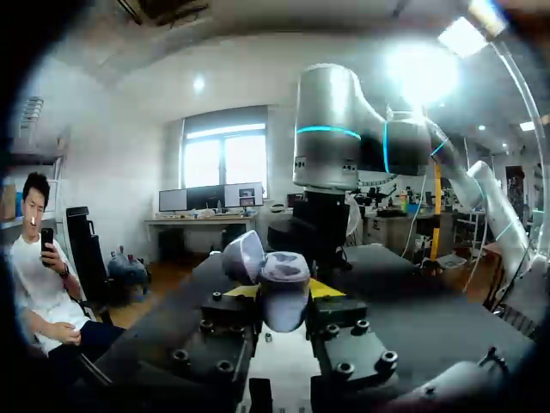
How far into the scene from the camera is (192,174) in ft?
9.609

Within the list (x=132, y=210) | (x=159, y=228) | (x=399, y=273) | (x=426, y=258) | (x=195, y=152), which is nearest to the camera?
(x=399, y=273)

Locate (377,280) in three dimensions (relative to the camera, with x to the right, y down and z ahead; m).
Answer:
(0.235, 0.173, 0.383)

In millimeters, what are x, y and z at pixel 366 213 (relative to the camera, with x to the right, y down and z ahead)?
(858, 34, 1727)

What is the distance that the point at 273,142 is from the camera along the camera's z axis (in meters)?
2.774

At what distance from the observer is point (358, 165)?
0.226m

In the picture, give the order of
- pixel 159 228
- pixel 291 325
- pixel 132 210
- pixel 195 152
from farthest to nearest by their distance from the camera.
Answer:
pixel 195 152
pixel 159 228
pixel 132 210
pixel 291 325

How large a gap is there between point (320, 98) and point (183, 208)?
2.820m

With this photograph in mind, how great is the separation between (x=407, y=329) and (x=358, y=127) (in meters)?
0.319

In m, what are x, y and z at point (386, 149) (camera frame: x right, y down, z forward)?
(0.163, -0.097, 0.241)

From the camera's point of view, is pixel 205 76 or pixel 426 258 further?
pixel 205 76

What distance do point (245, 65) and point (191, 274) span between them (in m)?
2.374

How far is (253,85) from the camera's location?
2.143m

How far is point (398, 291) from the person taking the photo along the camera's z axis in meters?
0.312

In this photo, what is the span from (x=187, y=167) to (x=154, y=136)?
35.20 inches

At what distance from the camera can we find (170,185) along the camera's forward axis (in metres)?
2.806

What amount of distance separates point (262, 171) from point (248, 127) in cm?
81.3

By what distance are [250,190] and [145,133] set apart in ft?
6.765

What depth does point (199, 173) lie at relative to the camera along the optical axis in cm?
292.8

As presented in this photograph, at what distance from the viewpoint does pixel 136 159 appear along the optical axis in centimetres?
198.3

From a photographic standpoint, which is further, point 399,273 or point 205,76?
point 205,76

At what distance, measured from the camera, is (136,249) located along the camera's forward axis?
193.8cm

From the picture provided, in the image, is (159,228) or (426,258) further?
(159,228)
